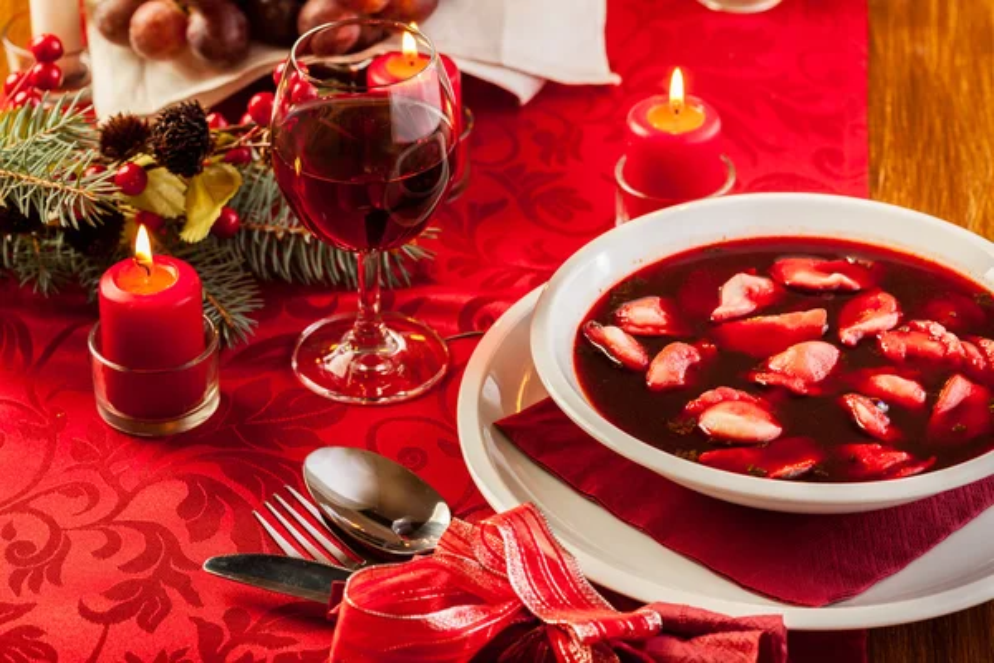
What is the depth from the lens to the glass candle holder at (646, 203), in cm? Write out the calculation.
Edges: (615, 189), (735, 186)
Actual size across the view ≈ 6.0 cm
Apparent size = √((735 − 615)² + (189 − 186)²) = 120 px
Focal length ≈ 2390 px
Distance from the camera = focal length × actual size ÷ apparent size = 2390 × 6.0 ÷ 120 = 119.5 cm
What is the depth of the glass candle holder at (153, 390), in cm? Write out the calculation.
Edges: (91, 376), (219, 376)
Actual size across the view ≈ 5.8 cm
Apparent size = 219 − 91 = 128 px
Distance from the camera = focal length × actual size ÷ apparent size = 2390 × 5.8 ÷ 128 = 108.3 cm
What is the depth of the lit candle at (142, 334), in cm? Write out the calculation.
Edges: (143, 225), (148, 420)
Actual size across the view ≈ 8.8 cm
Apparent size = √((148 − 143)² + (420 − 225)²) = 195 px
Distance from the camera = focal length × actual size ÷ apparent size = 2390 × 8.8 ÷ 195 = 107.9 cm
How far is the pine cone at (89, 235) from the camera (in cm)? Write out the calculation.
Edges: (64, 241), (124, 219)
Actual size across the view ≈ 3.1 cm
Apparent size = √((124 − 64)² + (241 − 219)²) = 64 px
Distance from the camera = focal length × actual size ÷ apparent size = 2390 × 3.1 ÷ 64 = 115.8 cm
